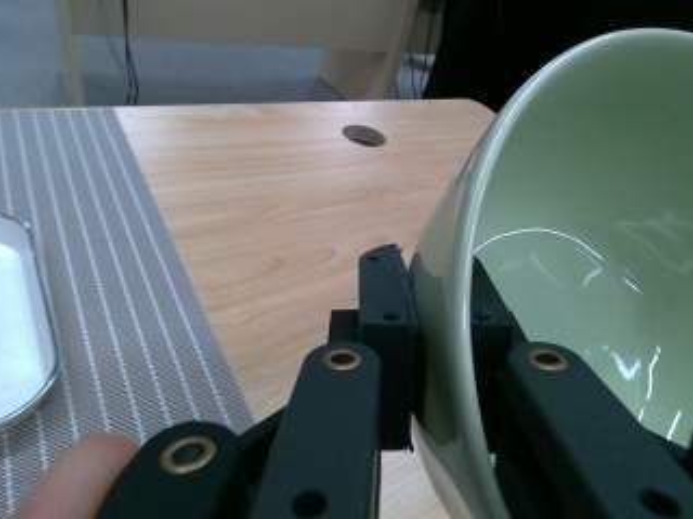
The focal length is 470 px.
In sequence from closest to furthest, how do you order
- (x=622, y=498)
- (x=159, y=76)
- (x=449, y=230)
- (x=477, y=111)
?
(x=622, y=498), (x=449, y=230), (x=477, y=111), (x=159, y=76)

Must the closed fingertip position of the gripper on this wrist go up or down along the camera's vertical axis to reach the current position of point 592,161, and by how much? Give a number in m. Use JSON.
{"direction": "up", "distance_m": 0.041}

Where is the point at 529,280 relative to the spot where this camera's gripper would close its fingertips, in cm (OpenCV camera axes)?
(4.9, 0.0, 5.1)

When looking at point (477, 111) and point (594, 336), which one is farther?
point (477, 111)

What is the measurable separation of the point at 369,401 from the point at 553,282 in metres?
0.126

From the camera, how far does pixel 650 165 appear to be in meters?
0.156

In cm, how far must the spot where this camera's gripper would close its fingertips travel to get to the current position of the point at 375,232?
27.7

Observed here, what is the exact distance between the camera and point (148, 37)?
1.431 metres

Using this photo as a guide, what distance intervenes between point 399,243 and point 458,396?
316 mm

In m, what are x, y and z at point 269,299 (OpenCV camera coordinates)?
(-0.049, 0.026, 0.308)

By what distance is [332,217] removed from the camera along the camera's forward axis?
1.283 ft

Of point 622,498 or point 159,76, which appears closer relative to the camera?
point 622,498

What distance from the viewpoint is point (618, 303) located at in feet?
0.545

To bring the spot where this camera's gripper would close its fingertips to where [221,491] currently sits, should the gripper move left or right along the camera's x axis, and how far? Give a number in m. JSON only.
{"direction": "left", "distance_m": 0.031}

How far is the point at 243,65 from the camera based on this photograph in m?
2.252

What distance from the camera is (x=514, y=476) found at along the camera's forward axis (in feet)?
0.220

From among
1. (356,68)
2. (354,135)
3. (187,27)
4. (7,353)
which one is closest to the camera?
(7,353)

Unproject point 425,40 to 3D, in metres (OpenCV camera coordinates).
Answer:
(0.322, -0.890, 1.882)

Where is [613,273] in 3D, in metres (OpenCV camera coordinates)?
(0.099, 0.005, 0.167)

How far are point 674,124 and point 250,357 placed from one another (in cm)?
22.8

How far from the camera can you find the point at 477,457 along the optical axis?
2.71 inches

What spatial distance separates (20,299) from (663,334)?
0.313 metres

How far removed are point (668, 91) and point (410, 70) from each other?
2.204 m

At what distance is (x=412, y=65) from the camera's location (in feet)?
7.088

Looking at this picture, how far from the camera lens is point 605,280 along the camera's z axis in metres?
0.167

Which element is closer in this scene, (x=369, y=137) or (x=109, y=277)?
(x=109, y=277)

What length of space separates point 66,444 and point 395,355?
20.5 centimetres
